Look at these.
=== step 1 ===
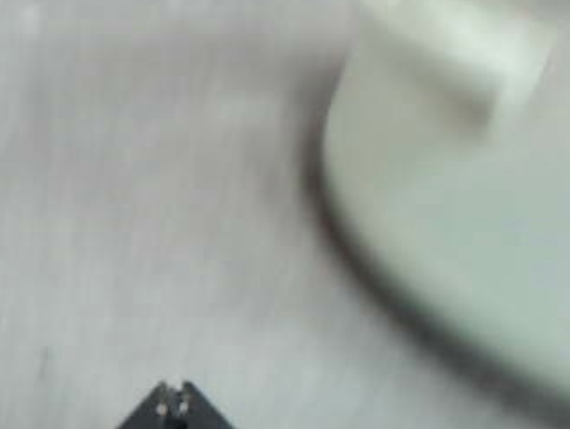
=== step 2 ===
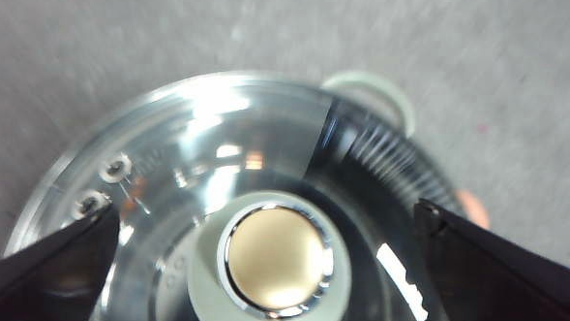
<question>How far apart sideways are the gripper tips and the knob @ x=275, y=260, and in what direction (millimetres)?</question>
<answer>right: 3</answer>
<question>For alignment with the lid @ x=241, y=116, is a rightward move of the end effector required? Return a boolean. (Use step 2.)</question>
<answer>false</answer>
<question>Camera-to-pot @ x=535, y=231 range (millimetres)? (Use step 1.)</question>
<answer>252</answer>
